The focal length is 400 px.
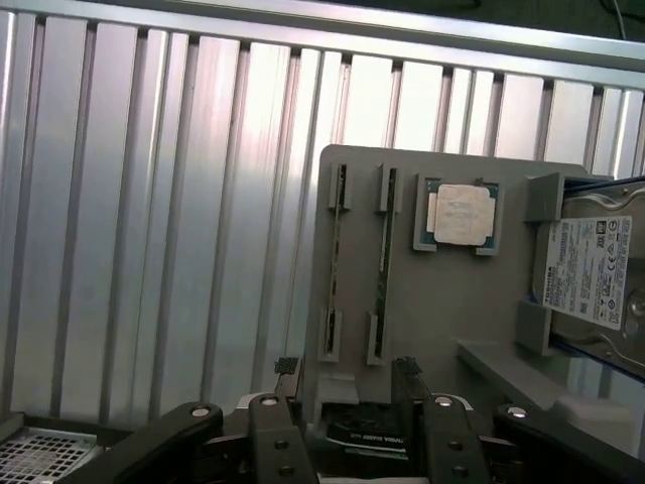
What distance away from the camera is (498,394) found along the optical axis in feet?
1.00

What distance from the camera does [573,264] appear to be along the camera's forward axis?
25.1 centimetres

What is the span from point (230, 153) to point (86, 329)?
18.0cm

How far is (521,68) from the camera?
1.007 feet

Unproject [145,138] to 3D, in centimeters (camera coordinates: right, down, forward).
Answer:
(-13.8, -8.5, 31.0)

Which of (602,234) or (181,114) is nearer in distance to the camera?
(602,234)

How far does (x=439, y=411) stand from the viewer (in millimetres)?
98

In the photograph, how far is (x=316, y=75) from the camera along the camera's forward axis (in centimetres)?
30.9

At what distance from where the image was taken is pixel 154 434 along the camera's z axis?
8.8 centimetres

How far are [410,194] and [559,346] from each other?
0.481ft

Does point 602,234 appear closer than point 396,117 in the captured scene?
Yes

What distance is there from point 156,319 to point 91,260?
6.9 centimetres

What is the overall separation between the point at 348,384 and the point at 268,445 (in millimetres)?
221

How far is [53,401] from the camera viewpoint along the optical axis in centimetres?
31.5

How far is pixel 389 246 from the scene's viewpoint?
0.29 m

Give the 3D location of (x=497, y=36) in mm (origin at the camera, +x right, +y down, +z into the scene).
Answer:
(137, -164, 306)

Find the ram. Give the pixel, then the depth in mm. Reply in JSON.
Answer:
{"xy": [383, 262], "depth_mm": 295}
